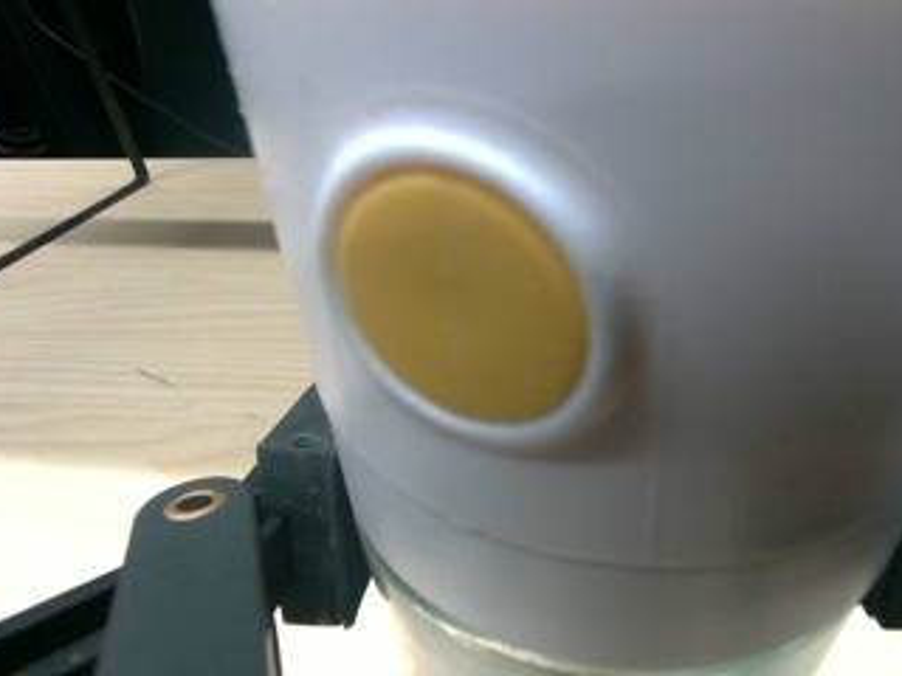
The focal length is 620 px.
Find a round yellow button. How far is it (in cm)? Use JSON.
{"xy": [458, 280], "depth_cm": 4.5}
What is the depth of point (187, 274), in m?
0.368
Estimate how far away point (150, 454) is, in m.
0.239
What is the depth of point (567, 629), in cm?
6.2
